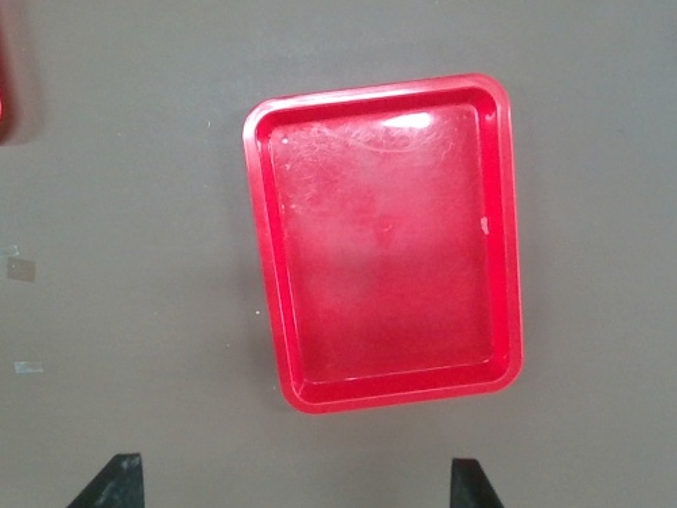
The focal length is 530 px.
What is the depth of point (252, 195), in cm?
52.4
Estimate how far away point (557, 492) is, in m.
0.628
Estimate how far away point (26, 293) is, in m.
0.569
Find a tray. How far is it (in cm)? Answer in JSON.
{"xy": [382, 184], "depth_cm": 54.9}
